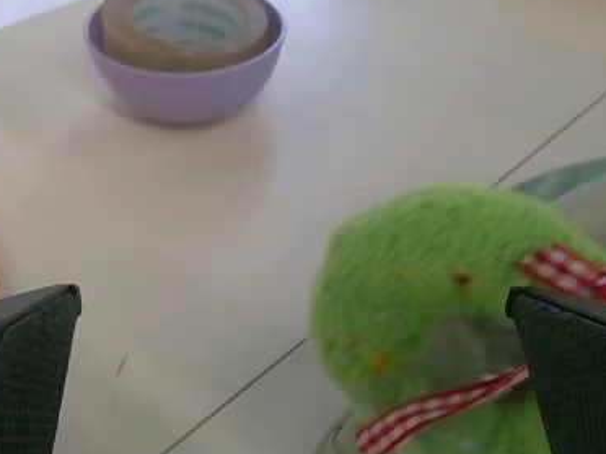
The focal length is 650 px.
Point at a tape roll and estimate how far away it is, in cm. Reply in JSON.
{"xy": [181, 23], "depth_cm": 44.6}
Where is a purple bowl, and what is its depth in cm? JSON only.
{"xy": [207, 96], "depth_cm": 40.1}
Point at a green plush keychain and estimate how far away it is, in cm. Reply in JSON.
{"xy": [409, 324], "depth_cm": 12.6}
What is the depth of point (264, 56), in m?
0.399
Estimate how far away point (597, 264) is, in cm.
11.0
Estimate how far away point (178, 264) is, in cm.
34.4
